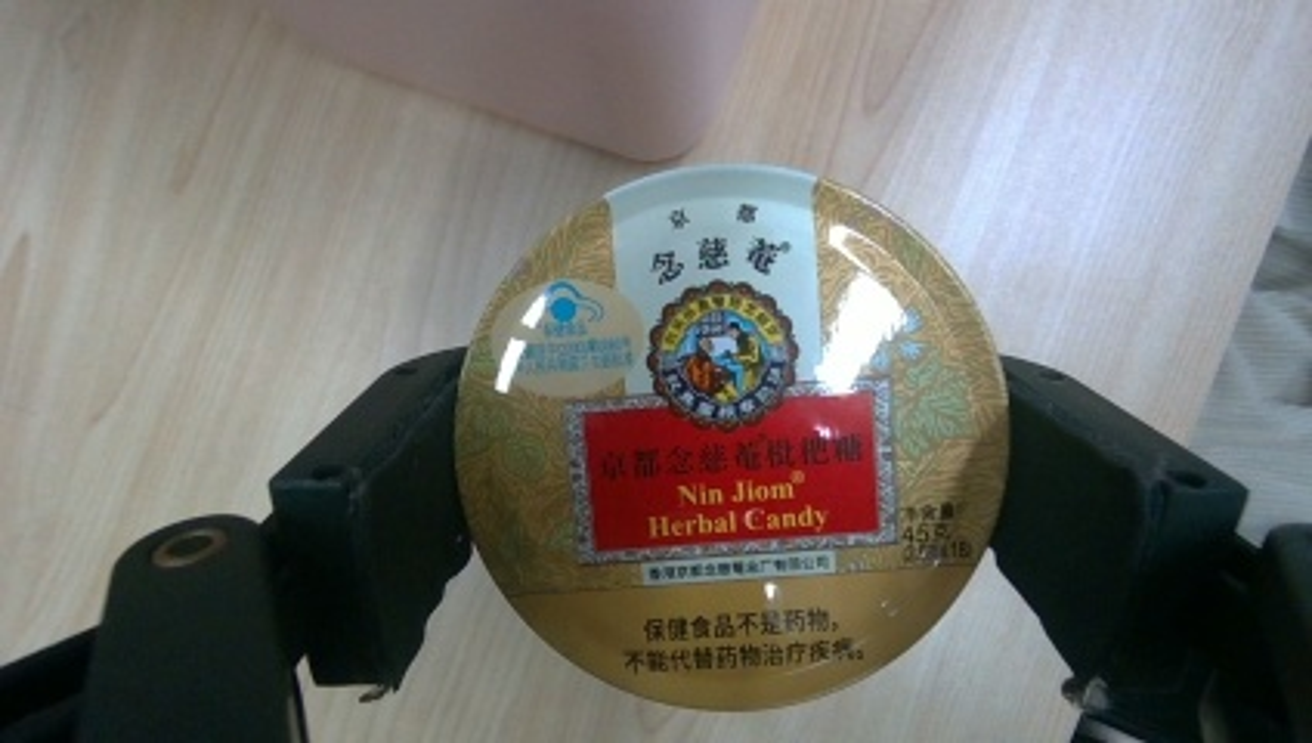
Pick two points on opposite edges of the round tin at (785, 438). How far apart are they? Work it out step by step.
True size ≈ 6.9 cm
Edges: (459, 438), (1007, 438)
Size in pixels = 1007 - 459 = 548 px
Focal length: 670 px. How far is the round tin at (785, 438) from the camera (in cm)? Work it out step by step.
Depth = focal length · true size / size in pixels = 670 · 6.9 / 548 = 8.4 cm
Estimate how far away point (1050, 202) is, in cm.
20.7
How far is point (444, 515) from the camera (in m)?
0.084
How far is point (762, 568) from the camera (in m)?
0.084
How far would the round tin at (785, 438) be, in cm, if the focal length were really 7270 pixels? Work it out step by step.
Depth = focal length · true size / size in pixels = 7270 · 6.9 / 548 = 91.5 cm
